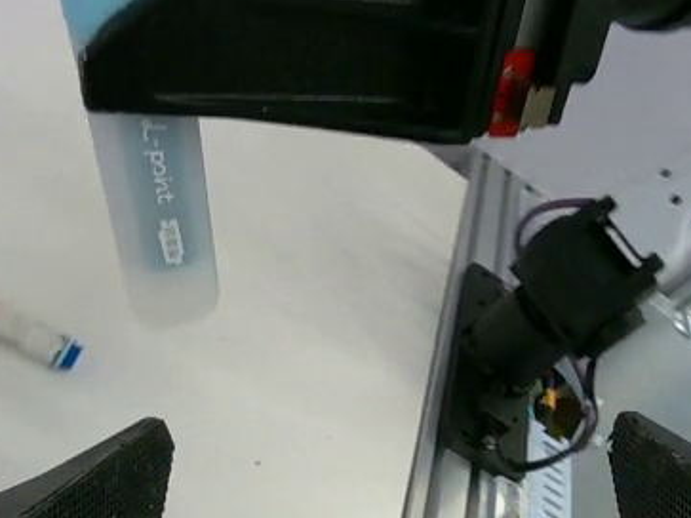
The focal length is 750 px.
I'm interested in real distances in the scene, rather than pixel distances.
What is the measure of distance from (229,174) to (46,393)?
0.752 feet

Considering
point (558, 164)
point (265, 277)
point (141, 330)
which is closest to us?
point (141, 330)

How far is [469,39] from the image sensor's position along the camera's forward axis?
0.155m

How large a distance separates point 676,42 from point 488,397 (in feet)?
1.335

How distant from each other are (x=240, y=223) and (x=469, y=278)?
199 mm

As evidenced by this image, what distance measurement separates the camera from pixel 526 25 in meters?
0.158

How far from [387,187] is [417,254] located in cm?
7.4

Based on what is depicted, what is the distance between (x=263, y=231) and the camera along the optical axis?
0.521m

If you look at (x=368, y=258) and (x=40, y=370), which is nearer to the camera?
(x=40, y=370)

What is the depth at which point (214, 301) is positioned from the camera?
20.0 cm

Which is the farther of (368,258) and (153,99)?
(368,258)

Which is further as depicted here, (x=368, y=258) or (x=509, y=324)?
(x=368, y=258)

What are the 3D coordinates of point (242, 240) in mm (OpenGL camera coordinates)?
(-67, 11, -502)

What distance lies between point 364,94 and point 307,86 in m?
0.013

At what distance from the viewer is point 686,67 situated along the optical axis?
27.84 inches

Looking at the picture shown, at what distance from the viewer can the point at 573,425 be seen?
0.564 meters

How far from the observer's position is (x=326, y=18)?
0.156 metres

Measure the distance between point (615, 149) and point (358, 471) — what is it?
0.495m

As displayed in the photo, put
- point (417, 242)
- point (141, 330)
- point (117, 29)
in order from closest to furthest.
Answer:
point (117, 29) < point (141, 330) < point (417, 242)

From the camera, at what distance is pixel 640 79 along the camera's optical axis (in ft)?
2.370

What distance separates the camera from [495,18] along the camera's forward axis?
152mm

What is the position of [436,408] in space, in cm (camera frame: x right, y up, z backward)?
(6.2, -10.2, -49.9)

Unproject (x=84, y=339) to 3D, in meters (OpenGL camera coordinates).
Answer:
(-0.133, -0.042, -0.386)
